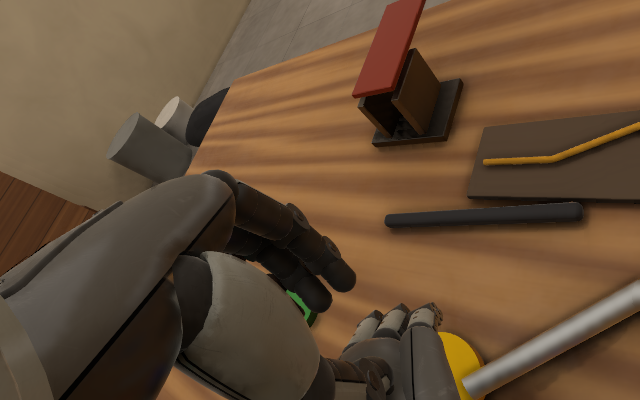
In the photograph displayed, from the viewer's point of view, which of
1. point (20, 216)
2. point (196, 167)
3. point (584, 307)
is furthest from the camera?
point (20, 216)

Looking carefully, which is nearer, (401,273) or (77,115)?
(401,273)

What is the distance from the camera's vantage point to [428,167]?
16.81 inches

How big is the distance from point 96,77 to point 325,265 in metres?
3.326

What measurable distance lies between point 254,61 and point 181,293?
10.301ft

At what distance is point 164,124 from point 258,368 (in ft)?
10.227

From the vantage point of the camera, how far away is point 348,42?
669mm

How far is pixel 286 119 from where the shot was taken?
2.244ft

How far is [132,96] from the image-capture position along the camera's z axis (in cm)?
305.9

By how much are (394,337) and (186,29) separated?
372.6 centimetres

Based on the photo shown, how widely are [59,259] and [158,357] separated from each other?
2.3 cm

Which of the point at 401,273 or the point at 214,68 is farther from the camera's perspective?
the point at 214,68

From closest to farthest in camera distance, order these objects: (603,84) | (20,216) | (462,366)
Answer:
1. (462,366)
2. (603,84)
3. (20,216)

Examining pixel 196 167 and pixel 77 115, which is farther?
pixel 77 115

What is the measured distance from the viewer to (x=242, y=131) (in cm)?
77.8

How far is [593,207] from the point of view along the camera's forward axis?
302 mm

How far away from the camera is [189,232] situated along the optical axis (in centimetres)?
8.2

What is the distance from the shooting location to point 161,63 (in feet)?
10.527

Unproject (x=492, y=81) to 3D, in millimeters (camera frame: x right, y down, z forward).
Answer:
(189, -130, 425)

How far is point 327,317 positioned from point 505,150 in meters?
0.248

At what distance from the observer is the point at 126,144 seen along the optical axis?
256.3cm

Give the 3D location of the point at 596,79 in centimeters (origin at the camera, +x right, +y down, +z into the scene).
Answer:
(24.9, -10.8, 34.9)

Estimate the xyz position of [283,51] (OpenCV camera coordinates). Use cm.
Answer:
(-25.5, -103.8, 271.0)
